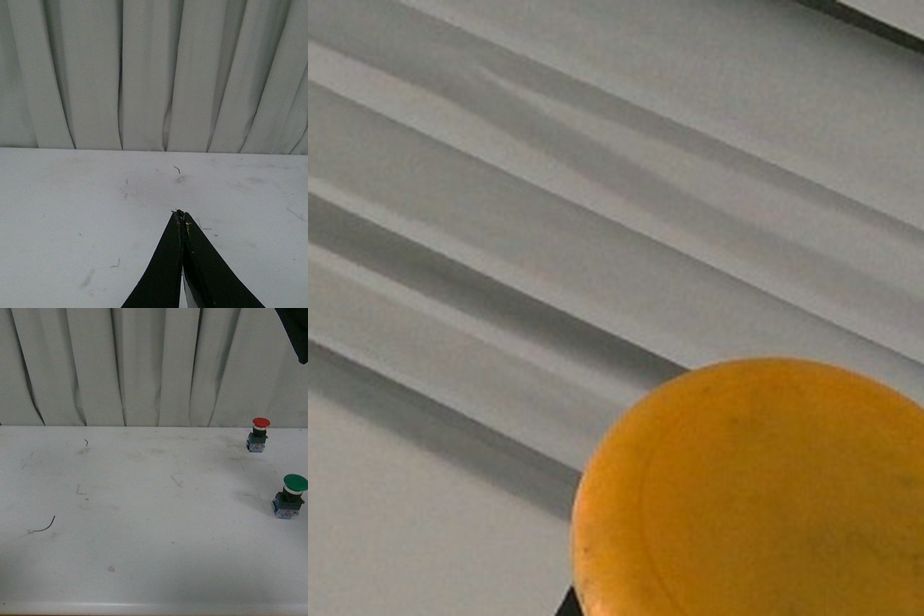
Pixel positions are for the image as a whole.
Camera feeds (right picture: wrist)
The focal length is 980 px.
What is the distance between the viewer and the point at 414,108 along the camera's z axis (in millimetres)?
573

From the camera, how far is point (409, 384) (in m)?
0.901

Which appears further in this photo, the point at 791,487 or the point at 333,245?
the point at 333,245

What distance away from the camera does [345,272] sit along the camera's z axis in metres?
0.775

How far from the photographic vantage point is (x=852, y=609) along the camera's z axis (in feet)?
0.226

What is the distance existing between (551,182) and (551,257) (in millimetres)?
77

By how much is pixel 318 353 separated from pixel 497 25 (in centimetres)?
53.3

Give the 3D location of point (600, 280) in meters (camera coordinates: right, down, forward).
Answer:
(-0.010, -0.018, 0.649)

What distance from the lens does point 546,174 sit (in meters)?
0.578

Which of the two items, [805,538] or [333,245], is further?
[333,245]

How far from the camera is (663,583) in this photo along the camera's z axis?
0.227 feet

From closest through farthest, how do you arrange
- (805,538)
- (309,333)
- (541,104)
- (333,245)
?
(805,538)
(541,104)
(333,245)
(309,333)

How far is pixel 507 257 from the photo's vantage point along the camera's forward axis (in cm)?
66.6

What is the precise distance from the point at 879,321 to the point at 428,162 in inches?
11.51

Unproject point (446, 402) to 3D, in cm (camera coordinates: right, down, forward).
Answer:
(-15.6, 8.8, 90.1)

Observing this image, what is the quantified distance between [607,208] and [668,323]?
0.110 metres

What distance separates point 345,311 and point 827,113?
1.649 feet

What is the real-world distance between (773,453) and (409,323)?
2.461 feet

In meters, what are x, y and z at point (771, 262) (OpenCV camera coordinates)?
(0.091, -0.026, 0.574)

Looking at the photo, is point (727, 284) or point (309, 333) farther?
point (309, 333)

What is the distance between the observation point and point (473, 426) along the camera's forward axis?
0.918 metres

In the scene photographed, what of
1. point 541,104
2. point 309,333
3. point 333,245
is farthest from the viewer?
point 309,333

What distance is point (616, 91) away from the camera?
0.481 m
